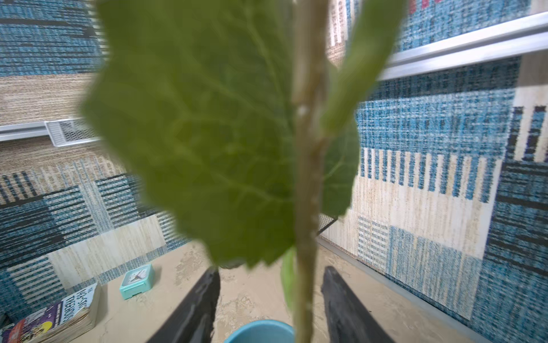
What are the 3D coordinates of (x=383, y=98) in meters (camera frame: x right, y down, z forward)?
(0.197, -0.116, 0.338)

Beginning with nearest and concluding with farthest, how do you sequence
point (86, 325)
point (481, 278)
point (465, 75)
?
1. point (465, 75)
2. point (481, 278)
3. point (86, 325)

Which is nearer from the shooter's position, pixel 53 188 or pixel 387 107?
pixel 387 107

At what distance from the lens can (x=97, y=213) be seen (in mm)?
546

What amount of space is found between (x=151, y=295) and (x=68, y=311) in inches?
6.36

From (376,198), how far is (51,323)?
713 mm

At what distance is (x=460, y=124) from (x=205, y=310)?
0.365m

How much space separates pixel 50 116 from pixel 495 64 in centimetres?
83.5

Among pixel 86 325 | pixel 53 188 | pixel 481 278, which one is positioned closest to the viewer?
pixel 481 278

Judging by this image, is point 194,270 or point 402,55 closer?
point 402,55

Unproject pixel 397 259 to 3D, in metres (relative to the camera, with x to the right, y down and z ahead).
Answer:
(0.259, 0.173, 0.396)

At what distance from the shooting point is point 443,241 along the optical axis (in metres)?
0.322

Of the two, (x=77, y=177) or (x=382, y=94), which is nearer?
(x=382, y=94)

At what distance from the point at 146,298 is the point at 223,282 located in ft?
0.601

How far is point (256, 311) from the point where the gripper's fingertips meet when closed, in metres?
0.355

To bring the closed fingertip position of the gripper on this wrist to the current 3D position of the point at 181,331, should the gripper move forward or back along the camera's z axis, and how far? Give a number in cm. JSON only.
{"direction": "back", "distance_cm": 3.6}

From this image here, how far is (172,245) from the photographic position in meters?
0.672

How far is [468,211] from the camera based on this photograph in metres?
0.286

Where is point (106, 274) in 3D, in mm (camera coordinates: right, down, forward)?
(-496, 297, 579)

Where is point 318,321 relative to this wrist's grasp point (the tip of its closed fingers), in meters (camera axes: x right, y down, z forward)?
(0.086, 0.202, 0.248)

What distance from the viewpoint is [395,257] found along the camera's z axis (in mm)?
399

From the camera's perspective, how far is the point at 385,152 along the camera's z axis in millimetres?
364

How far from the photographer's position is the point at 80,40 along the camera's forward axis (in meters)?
0.473

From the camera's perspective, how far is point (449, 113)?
274mm

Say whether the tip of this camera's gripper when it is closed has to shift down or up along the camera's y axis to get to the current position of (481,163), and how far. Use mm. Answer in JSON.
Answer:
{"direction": "up", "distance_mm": 58}

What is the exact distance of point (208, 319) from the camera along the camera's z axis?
0.079 meters

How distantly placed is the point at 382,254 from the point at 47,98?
844 millimetres
